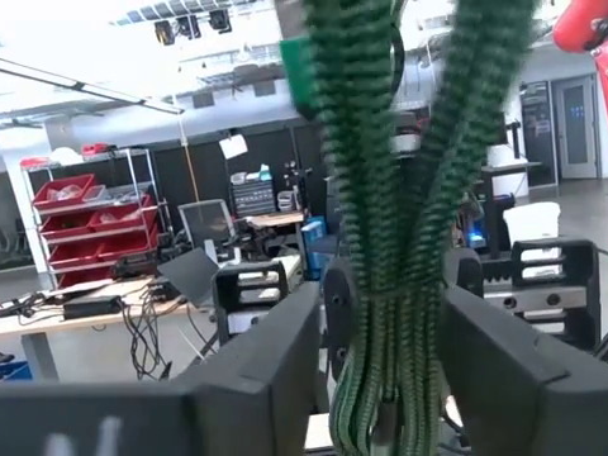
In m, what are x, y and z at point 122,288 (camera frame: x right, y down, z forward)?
(-0.958, 0.321, 2.269)

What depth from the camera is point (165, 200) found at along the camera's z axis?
543.8 centimetres

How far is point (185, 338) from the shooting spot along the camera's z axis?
2929mm

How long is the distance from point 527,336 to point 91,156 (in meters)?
6.18

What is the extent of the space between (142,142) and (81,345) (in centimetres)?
282.6

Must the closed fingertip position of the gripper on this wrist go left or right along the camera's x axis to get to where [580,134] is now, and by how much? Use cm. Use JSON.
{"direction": "right", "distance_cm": 330.6}

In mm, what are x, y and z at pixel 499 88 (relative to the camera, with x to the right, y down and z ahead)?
(37, -27, 75)

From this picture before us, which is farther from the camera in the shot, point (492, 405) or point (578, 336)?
point (578, 336)

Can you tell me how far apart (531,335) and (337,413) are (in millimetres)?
58

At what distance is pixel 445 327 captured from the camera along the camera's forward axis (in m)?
0.09

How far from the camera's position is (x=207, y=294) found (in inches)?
77.60

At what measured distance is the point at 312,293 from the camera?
0.320ft

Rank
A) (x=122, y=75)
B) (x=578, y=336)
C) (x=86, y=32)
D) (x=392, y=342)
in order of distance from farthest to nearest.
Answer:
1. (x=122, y=75)
2. (x=86, y=32)
3. (x=578, y=336)
4. (x=392, y=342)

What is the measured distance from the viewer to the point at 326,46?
0.07m

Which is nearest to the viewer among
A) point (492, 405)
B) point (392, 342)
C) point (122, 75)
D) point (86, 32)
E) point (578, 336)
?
point (492, 405)

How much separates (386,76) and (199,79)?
18.844ft

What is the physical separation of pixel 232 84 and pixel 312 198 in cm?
185.3

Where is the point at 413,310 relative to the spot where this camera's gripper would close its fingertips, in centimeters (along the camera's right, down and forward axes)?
(0.6, 0.0, -0.9)

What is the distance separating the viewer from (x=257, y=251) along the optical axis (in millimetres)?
2725

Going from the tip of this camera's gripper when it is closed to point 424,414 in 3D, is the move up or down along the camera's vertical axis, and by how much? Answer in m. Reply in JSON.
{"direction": "down", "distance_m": 0.029}

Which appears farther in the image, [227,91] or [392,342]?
[227,91]

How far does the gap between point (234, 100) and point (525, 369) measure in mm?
5643

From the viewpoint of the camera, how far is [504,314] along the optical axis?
0.258ft

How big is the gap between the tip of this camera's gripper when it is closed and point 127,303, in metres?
2.16

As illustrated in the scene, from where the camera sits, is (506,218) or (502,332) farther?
(506,218)

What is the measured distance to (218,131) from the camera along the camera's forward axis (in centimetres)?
538.5

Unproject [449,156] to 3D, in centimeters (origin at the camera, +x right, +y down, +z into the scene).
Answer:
(3.0, -1.5, 8.2)
